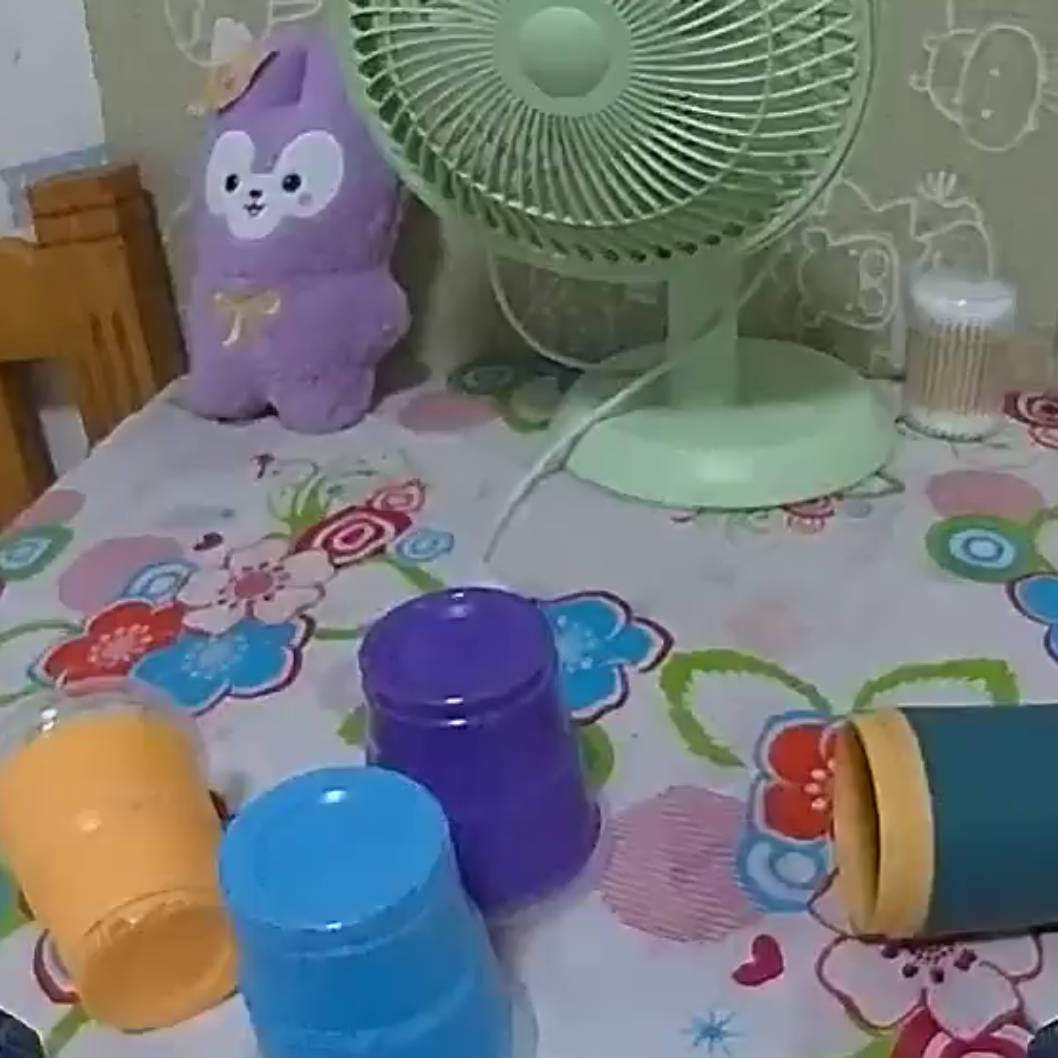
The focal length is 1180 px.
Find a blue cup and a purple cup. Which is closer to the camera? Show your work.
Blue cup: at (361, 956), depth ~ 24.4 cm
Purple cup: at (479, 746), depth ~ 30.6 cm
Depths: 24.4 < 30.6
Answer: blue cup
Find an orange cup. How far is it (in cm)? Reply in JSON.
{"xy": [113, 879], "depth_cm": 29.1}
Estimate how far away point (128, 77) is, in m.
0.641
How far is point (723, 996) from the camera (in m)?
0.310
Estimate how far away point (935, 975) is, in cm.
30.9
